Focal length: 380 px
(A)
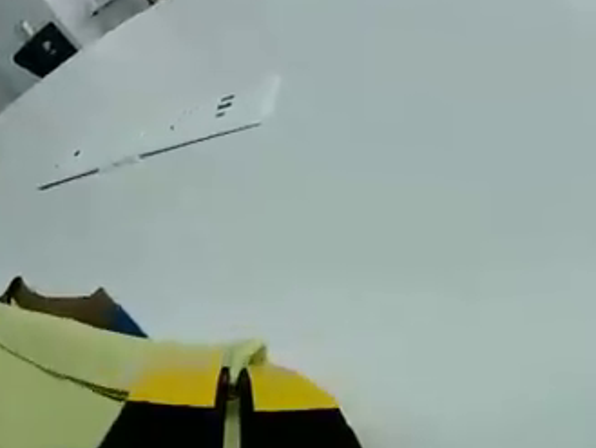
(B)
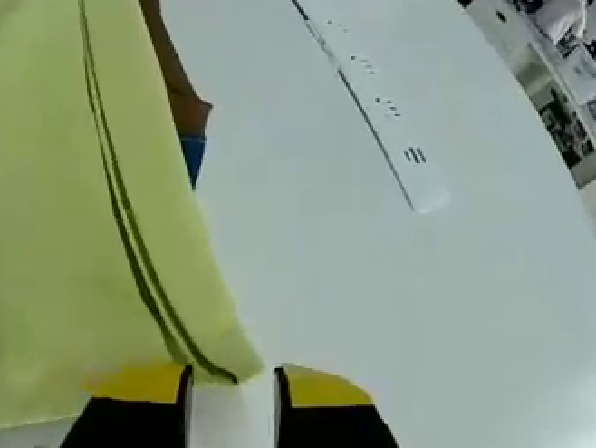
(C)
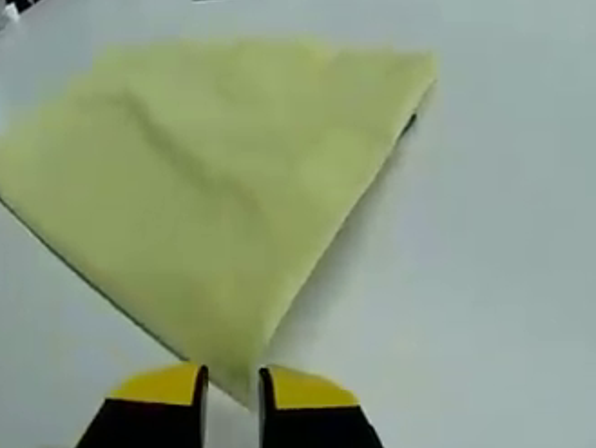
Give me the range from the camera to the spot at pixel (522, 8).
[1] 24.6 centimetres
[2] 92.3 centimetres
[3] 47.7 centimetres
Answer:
1
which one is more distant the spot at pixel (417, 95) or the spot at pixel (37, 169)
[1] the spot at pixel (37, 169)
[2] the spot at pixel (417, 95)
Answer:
1
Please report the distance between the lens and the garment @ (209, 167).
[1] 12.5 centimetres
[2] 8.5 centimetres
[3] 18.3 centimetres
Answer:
3
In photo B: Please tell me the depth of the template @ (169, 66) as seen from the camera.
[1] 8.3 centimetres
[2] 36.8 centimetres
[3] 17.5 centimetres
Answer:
3
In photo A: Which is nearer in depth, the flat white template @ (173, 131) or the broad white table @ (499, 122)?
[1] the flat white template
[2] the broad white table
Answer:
2
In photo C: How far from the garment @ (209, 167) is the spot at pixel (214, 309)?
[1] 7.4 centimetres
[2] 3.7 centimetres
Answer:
1
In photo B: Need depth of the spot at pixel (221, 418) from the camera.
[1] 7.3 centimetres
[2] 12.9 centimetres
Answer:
2
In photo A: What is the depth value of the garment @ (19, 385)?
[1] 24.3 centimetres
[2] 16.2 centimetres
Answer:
2
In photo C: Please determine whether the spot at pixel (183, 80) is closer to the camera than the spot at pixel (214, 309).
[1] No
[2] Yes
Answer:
1
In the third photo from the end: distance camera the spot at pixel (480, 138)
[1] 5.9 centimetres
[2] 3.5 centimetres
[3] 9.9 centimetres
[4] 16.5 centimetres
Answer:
4
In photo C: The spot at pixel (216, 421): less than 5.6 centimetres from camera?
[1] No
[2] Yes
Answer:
1
